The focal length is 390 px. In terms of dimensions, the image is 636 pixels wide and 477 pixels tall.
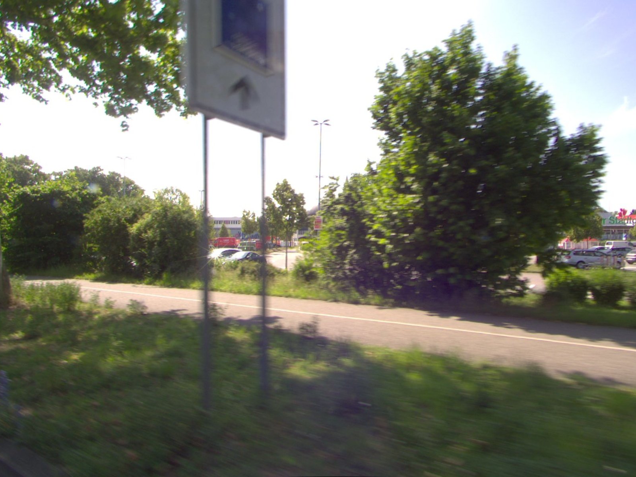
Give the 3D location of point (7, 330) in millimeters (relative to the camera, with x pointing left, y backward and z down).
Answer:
(5121, -6646, 1457)

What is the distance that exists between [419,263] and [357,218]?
345 cm

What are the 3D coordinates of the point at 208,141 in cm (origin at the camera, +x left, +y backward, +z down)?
(82, -299, -70)

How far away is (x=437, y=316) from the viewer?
830 cm

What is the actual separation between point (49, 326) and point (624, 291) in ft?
48.7

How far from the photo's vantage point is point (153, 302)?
34.0ft

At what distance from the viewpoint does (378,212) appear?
1006 cm

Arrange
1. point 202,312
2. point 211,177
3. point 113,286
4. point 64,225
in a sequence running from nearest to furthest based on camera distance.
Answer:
point 211,177
point 202,312
point 113,286
point 64,225

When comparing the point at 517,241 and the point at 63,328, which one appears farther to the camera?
the point at 517,241

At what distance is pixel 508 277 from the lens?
32.4 ft

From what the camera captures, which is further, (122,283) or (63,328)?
(122,283)

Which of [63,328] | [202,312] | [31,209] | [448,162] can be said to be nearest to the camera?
[63,328]

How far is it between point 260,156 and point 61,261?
25262 mm

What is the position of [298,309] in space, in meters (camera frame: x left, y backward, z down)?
(0.46, -9.20, 1.61)

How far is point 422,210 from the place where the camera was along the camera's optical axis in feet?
29.4

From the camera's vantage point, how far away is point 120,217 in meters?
18.5

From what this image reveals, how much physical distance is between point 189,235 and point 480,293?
12084 mm

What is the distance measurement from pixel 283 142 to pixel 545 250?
8.98m

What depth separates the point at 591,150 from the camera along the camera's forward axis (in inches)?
379

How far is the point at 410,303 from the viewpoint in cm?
951

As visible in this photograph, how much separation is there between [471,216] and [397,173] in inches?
102

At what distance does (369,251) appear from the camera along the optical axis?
36.7ft

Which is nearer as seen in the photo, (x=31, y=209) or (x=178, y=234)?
(x=178, y=234)
